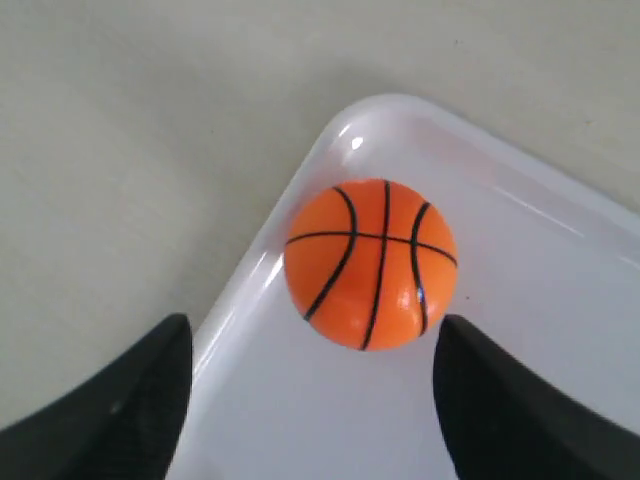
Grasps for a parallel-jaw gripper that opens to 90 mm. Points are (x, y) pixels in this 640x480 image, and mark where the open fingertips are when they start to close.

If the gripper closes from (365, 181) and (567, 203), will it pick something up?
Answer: No

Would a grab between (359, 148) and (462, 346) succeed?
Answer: Yes

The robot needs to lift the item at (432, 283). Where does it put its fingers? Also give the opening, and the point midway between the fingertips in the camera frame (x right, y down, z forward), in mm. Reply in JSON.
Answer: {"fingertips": [[363, 156], [380, 375]], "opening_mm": 78, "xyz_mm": [19, 15, 175]}

